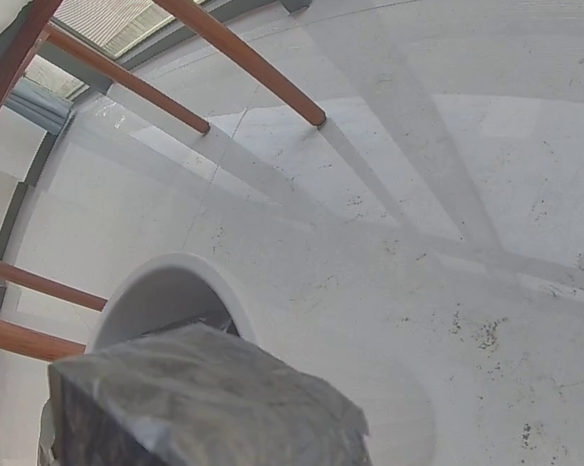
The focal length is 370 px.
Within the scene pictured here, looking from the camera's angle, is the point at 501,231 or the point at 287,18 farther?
the point at 287,18

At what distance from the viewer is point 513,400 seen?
23.7cm

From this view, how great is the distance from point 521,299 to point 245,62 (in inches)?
14.26

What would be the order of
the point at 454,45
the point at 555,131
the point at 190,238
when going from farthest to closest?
1. the point at 190,238
2. the point at 454,45
3. the point at 555,131

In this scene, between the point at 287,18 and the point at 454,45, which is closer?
the point at 454,45

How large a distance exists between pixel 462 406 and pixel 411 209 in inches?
7.89

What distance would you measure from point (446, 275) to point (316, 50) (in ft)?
1.489

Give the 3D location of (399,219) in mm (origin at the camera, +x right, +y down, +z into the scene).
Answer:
(110, -16, 372)

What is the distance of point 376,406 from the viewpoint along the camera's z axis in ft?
1.035

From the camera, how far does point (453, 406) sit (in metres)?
0.269

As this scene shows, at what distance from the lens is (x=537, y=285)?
257 mm

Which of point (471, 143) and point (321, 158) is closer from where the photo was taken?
point (471, 143)

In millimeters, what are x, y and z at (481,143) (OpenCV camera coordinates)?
(186, -96, 337)

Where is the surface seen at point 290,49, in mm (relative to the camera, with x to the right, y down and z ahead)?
(-12, -335, 653)

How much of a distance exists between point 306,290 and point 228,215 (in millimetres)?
218

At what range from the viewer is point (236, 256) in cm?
53.0

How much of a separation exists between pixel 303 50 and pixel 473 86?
34.7cm

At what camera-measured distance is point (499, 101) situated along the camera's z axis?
0.339m

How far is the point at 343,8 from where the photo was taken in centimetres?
59.6

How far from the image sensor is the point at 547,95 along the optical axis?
30.5cm

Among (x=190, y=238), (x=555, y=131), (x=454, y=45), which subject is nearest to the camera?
(x=555, y=131)

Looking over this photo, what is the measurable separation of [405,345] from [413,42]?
0.390 m

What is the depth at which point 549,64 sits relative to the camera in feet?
1.030
